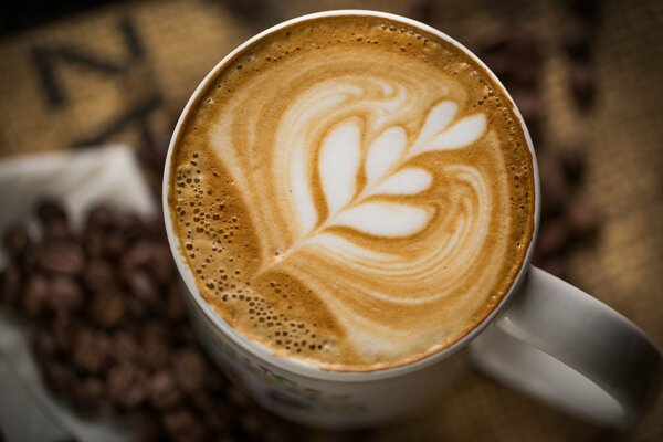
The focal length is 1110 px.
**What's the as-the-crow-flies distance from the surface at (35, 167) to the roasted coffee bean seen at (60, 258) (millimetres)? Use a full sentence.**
Measured point to point, the surface at (35, 167) and the roasted coffee bean seen at (60, 258) are 29 millimeters apart.

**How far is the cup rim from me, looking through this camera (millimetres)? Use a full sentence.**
From the lens, the cup rim is about 223 millimeters away.

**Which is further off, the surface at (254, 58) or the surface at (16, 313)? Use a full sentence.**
Comparing the surface at (16, 313) and the surface at (254, 58), the more distant object is the surface at (16, 313).

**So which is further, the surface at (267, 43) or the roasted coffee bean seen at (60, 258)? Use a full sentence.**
Measured from the camera, the farther of the surface at (267, 43) and the roasted coffee bean seen at (60, 258) is the roasted coffee bean seen at (60, 258).

